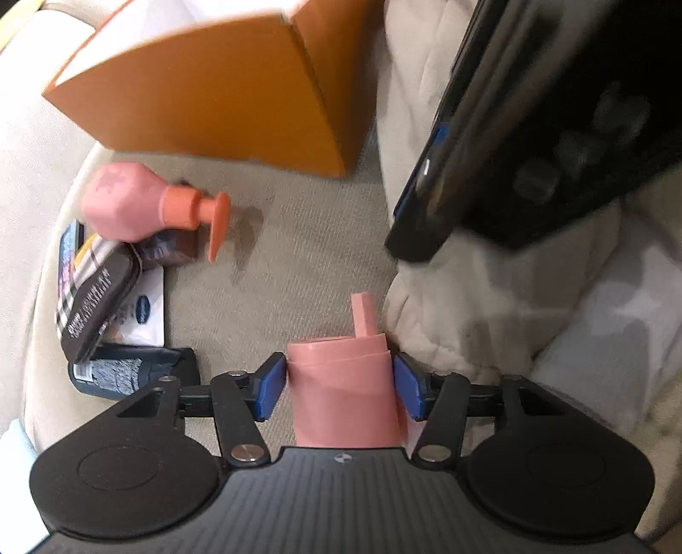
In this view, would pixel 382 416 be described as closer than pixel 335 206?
Yes

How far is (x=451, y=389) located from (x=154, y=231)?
0.193 meters

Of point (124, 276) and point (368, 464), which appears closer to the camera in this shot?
point (368, 464)

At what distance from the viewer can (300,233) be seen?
0.186 meters

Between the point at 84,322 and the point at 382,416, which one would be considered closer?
the point at 382,416

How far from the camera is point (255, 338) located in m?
0.177

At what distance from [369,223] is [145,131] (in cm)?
19.7

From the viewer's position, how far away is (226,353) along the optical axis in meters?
0.180

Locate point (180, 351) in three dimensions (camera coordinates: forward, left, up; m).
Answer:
(0.182, 0.108, -0.041)

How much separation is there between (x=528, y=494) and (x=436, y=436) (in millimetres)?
28

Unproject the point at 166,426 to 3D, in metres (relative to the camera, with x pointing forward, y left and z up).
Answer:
(0.063, 0.044, -0.033)

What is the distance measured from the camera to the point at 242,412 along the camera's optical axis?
7.8 centimetres

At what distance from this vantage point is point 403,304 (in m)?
0.163

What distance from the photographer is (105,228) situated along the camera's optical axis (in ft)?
0.519

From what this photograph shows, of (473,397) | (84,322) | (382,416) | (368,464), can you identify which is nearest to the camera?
(368,464)

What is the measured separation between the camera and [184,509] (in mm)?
40

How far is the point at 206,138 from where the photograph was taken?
18.7 centimetres

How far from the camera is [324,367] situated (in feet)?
0.428

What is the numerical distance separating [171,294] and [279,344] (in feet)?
0.302

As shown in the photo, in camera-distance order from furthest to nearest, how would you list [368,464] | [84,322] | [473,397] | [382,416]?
1. [84,322]
2. [382,416]
3. [473,397]
4. [368,464]

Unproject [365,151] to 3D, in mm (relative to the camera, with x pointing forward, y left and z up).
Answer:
(199, -10, 91)

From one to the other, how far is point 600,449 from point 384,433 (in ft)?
0.319

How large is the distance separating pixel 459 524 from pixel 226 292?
177mm
